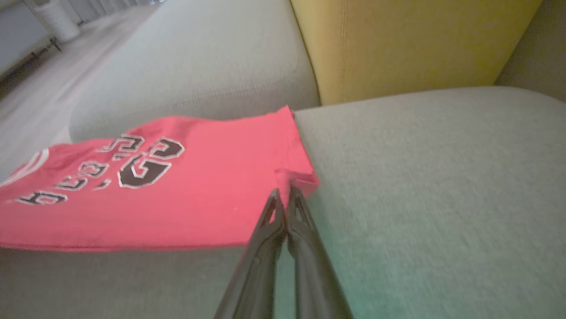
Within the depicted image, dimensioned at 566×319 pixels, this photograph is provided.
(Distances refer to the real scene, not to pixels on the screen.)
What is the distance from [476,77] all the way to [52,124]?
183.7cm

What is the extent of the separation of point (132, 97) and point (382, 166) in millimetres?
485

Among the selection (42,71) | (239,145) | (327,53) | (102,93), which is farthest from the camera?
(42,71)

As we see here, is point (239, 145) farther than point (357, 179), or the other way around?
point (239, 145)

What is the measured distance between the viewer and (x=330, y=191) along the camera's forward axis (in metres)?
0.190

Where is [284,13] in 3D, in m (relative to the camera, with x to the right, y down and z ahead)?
(0.003, -0.456, 0.598)

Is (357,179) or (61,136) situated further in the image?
(61,136)

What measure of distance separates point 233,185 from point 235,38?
1.417 ft

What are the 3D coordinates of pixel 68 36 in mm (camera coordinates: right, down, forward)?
(-2387, -1571, 2279)

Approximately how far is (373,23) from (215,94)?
0.930 ft

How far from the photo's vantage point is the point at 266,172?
202 mm

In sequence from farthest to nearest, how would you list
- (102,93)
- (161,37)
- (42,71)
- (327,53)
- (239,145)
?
(42,71)
(161,37)
(102,93)
(327,53)
(239,145)

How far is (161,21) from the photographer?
66.8 centimetres

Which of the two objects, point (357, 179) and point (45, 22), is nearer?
point (357, 179)

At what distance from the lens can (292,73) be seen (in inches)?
16.69

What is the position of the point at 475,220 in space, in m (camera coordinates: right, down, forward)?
(0.142, 0.032, 0.157)

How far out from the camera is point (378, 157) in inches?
8.13

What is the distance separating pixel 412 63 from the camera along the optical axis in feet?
1.044

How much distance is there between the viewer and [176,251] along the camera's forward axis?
0.568 feet

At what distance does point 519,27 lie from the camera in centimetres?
28.5

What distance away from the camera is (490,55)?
12.41 inches

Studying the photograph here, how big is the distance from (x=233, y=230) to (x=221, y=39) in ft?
1.603

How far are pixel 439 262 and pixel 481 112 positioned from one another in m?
0.197
